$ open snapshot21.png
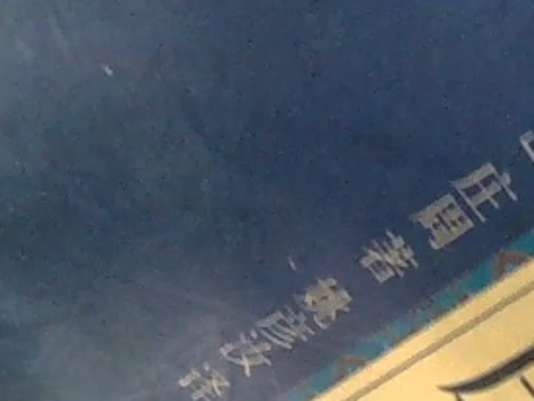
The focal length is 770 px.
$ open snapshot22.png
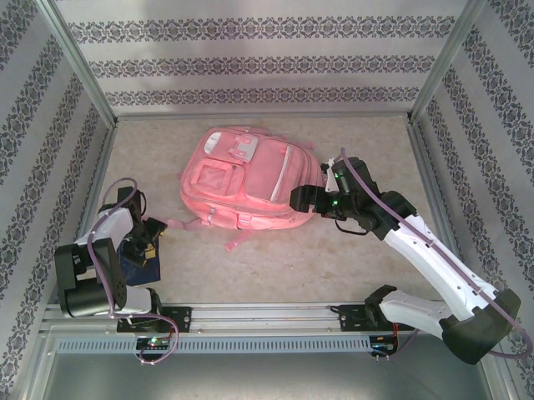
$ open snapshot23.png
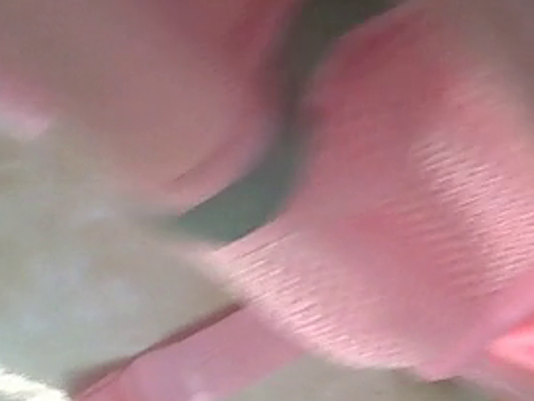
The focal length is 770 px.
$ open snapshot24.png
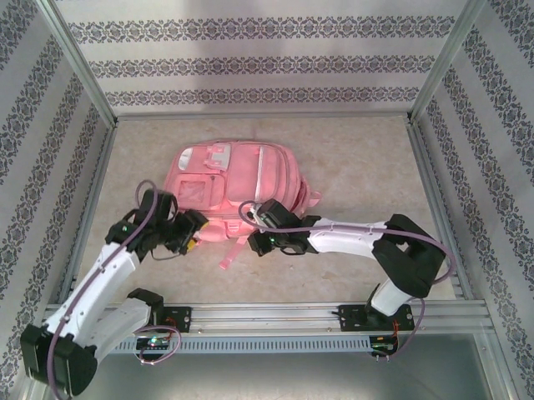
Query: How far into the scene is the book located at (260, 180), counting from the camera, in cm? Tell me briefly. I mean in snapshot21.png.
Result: It's 7.6 cm away.
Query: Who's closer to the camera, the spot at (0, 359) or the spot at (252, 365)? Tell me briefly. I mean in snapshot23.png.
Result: The spot at (0, 359) is closer.
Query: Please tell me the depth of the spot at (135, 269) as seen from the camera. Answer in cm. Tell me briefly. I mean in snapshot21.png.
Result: It's 8.1 cm away.
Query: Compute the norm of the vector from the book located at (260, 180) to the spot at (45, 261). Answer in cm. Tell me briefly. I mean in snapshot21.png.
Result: ~2.4 cm
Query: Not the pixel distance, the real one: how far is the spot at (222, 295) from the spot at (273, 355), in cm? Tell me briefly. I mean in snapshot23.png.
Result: It's about 3.1 cm.
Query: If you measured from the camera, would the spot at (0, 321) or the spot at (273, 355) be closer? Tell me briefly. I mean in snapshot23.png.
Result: Pretty sure it's the spot at (0, 321).
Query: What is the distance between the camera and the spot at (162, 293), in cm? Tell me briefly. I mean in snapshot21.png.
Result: It's about 8.2 cm away.
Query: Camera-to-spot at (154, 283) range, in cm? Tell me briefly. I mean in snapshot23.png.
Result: The camera is 21.3 cm from the spot at (154, 283).
